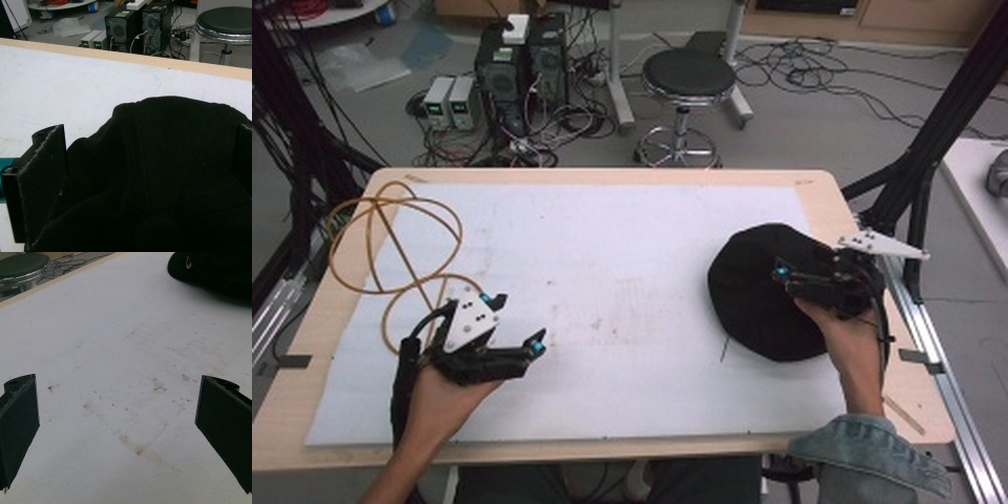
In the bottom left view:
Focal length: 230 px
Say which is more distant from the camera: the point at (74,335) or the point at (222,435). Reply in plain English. The point at (74,335) is the farther one.
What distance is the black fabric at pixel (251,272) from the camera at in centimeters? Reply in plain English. It's 32.9 centimetres away.
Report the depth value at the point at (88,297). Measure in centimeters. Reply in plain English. Depth: 39.9 centimetres.
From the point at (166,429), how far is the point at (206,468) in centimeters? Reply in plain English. They're about 4.4 centimetres apart.
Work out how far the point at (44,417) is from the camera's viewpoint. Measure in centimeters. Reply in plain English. 22.0 centimetres.
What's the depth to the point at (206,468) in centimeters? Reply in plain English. About 18.3 centimetres.
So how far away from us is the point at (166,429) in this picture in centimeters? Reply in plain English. Its depth is about 20.9 centimetres.
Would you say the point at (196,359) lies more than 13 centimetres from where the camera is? Yes.
